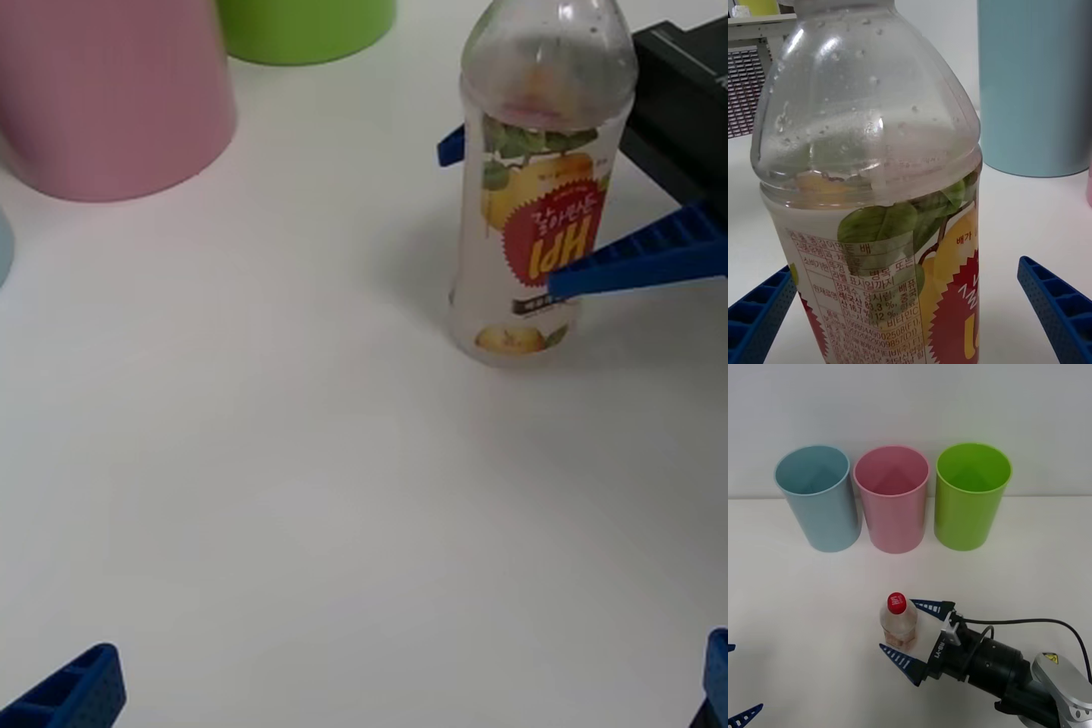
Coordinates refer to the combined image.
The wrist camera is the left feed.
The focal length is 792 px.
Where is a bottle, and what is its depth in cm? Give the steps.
Location: (537, 171)
Endpoints: (466, 114), (625, 121)
Size in the image = √((625 - 466)² + (121 - 114)²) = 159 px
True size ≈ 5.9 cm
Distance from the camera = focal length × true size / size in the image = 792 × 5.9 / 159 = 29.4 cm
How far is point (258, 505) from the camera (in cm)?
35.7
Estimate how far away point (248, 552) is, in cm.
34.4
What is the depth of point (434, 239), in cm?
45.2
